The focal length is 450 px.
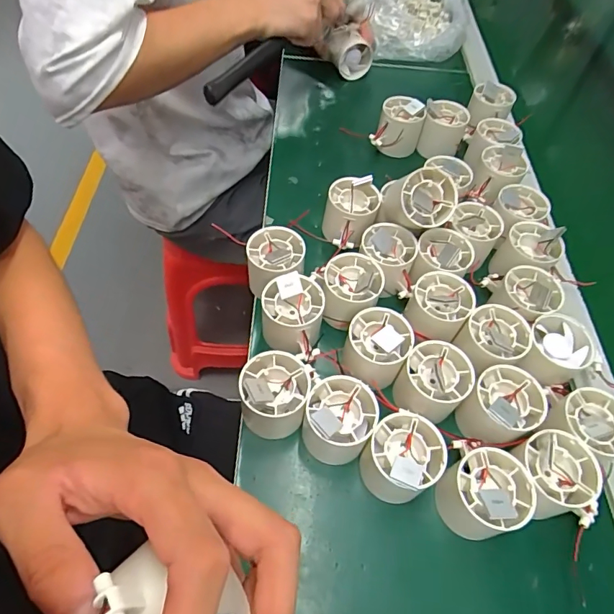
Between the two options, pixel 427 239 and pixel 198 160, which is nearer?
pixel 427 239

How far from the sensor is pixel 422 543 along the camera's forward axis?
0.33 meters

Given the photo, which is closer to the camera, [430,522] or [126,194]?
[430,522]

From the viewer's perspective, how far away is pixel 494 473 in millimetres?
317

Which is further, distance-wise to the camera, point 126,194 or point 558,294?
point 126,194

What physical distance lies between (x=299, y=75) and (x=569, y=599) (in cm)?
68.8

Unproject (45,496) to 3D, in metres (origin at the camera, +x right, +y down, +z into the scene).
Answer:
(-0.104, 0.076, 0.178)

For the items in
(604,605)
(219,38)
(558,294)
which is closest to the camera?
(604,605)

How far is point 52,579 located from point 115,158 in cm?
64.1

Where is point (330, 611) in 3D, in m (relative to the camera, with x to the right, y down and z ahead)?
(0.016, 0.206, 0.302)

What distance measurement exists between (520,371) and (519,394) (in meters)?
0.02

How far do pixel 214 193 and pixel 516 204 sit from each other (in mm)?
445

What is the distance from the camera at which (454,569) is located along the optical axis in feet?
1.05

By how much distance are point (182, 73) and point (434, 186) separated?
0.31 m

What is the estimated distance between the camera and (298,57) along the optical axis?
0.69 m

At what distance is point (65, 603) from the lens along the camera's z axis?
0.16 metres

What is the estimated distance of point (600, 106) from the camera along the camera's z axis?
42.85 inches

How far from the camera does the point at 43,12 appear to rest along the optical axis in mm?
399

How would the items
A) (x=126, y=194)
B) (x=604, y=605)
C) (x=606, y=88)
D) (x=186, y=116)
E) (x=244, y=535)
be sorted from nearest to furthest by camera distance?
(x=244, y=535)
(x=604, y=605)
(x=186, y=116)
(x=126, y=194)
(x=606, y=88)

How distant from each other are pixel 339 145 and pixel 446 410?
14.21 inches

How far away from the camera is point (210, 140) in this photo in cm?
69.6

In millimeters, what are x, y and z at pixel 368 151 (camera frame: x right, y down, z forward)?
(78, -198, 567)

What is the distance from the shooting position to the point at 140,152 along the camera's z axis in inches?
26.43
